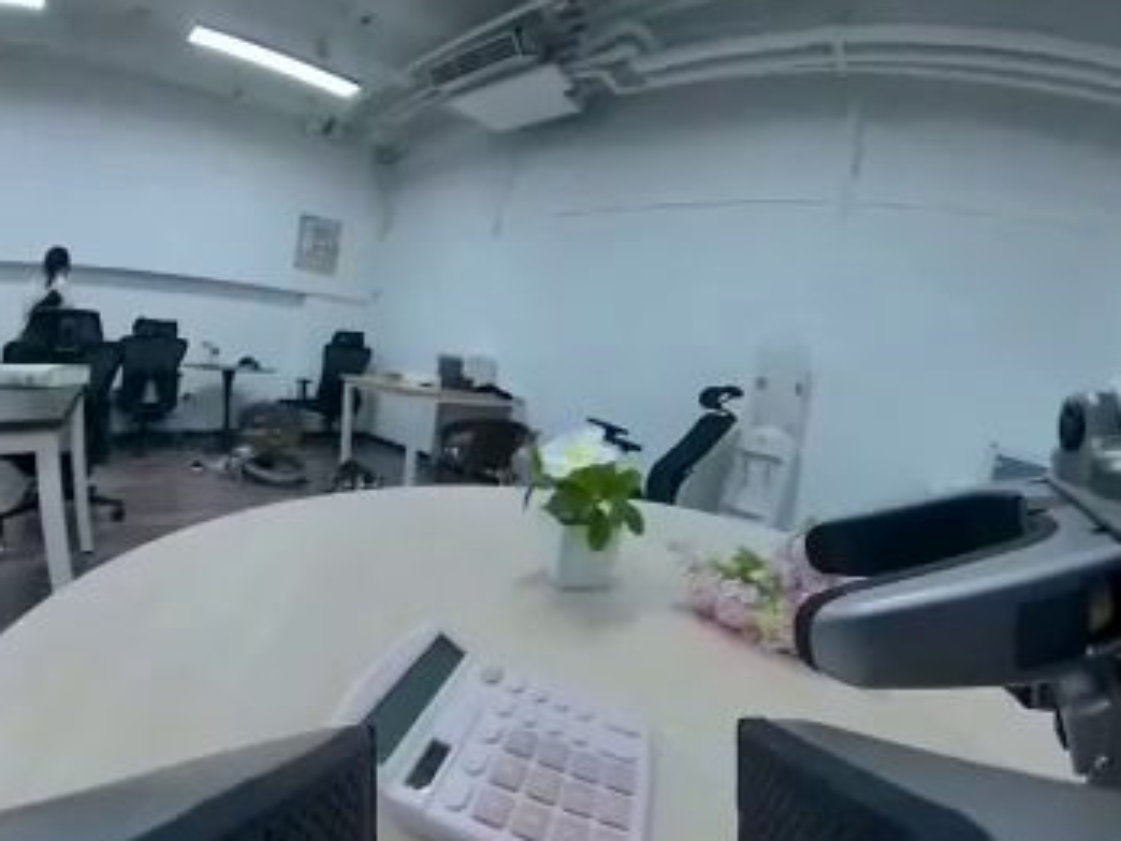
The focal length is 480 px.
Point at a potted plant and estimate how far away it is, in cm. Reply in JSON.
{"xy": [581, 475], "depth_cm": 43.3}
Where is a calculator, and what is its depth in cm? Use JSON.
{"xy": [510, 765], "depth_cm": 21.9}
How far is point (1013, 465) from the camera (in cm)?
166.2
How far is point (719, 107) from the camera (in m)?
2.684
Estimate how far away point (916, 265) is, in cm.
216.3
